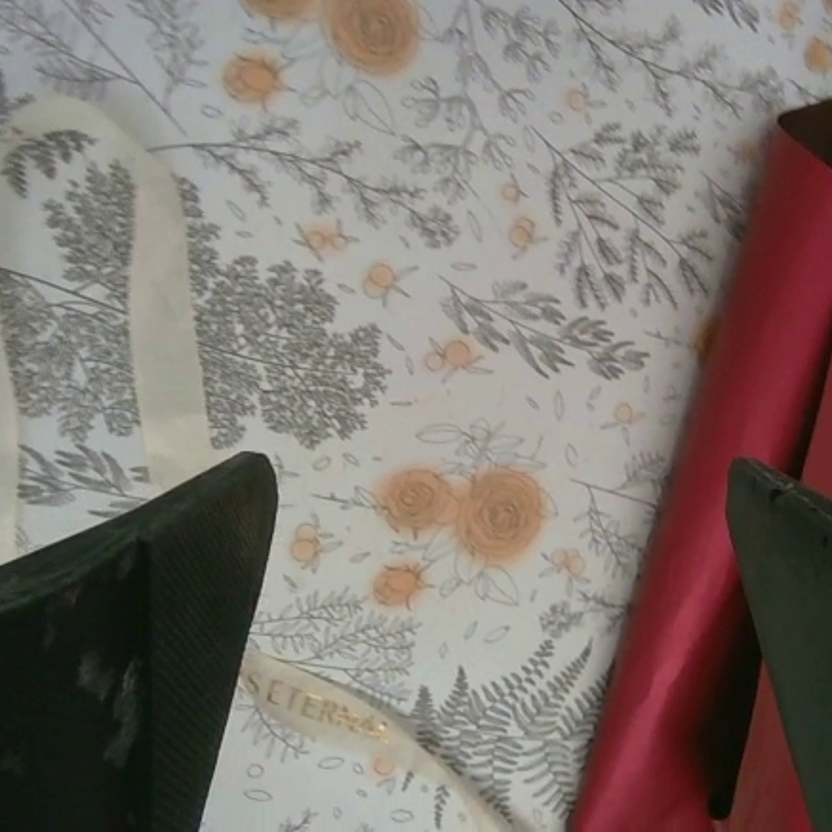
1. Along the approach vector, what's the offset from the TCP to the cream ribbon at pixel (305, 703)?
~1.6 centimetres.
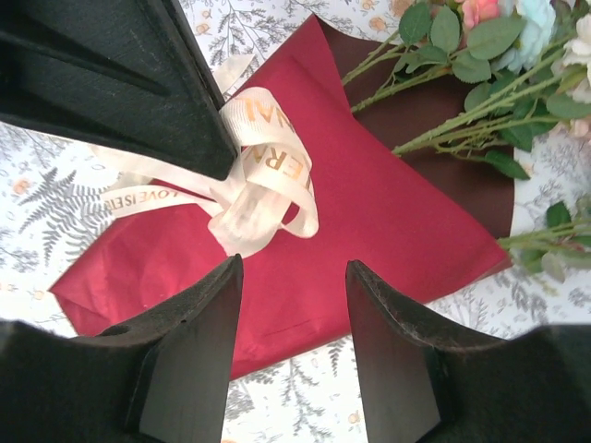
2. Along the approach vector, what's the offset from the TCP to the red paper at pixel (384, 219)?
~12.4 centimetres.
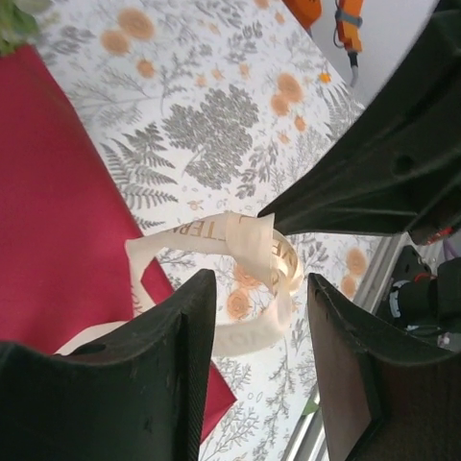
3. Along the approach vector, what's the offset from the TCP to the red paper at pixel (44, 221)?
~10.5 centimetres.
